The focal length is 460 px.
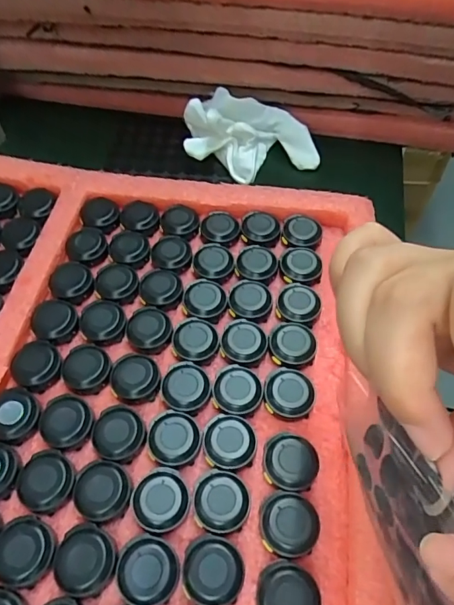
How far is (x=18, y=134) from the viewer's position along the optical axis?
1.477 feet

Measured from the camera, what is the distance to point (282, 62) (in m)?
0.38

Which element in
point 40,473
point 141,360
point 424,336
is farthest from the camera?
point 141,360

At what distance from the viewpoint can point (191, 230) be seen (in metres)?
0.34

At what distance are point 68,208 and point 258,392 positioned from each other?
0.20 metres

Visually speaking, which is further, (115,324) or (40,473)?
(115,324)

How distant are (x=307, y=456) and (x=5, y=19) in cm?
41.0

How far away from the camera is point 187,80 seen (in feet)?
1.34

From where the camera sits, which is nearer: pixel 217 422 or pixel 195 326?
pixel 217 422

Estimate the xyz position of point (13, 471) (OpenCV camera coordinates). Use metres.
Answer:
(-0.115, 0.091, 0.249)

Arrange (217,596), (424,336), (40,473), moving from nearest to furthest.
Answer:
(424,336)
(217,596)
(40,473)

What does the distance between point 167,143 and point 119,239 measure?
15.4 cm

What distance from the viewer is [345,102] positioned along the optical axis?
1.352 feet

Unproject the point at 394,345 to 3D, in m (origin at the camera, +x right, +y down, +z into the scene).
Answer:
(0.047, 0.012, 0.130)

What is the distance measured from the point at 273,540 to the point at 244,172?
289 mm

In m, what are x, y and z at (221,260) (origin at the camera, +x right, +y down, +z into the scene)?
(-0.004, -0.029, 0.324)

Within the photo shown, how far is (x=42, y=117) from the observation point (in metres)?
0.46

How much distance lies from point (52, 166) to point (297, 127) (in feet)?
0.70

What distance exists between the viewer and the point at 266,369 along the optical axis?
291 millimetres

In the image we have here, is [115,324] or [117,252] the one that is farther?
[117,252]

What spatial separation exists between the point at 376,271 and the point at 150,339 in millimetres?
176

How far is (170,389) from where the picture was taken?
0.890 feet

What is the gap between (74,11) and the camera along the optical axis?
14.43 inches
